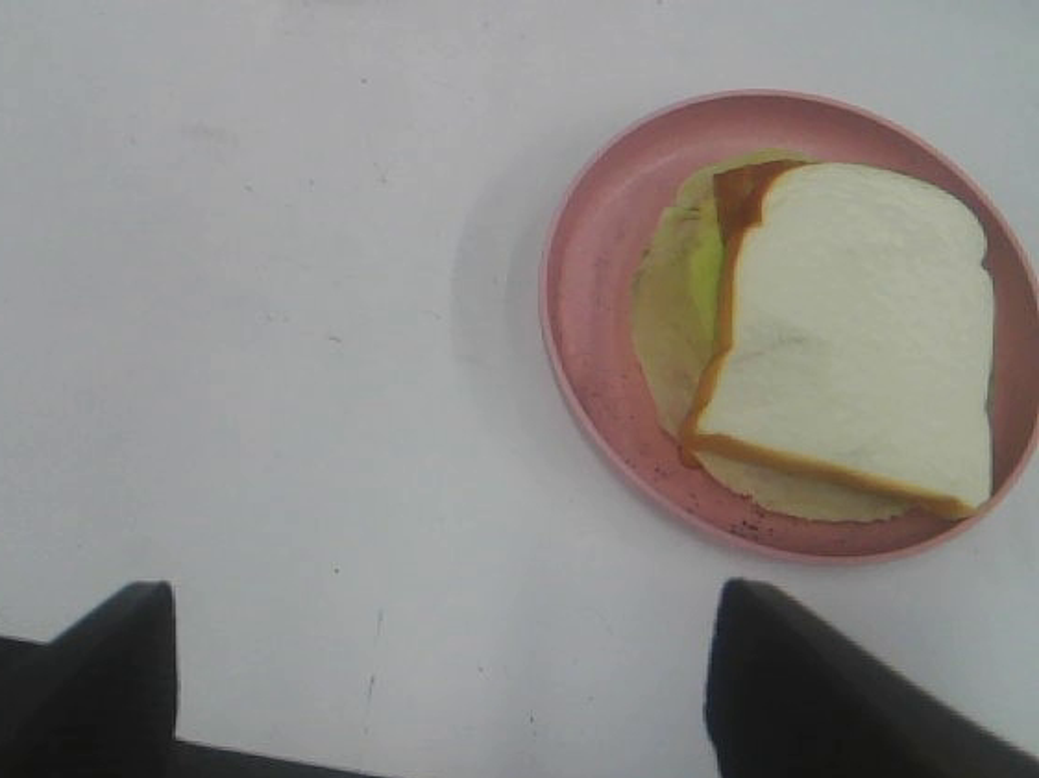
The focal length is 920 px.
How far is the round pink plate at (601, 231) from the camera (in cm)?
39.9
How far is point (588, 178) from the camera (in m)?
0.390
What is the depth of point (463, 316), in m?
0.399
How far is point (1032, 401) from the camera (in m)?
0.374
